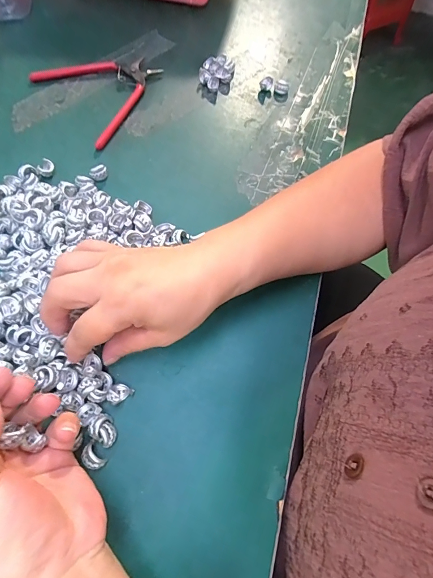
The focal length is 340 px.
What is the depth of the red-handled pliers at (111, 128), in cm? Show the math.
Edge pixels: (30, 73), (103, 148)
Physical span across the view ≈ 12.3 cm
Apparent span = √((103 - 30)² + (148 - 73)²) = 105 px
Depth = focal length × physical span / apparent span = 340 × 12.3 / 105 = 39.8 cm
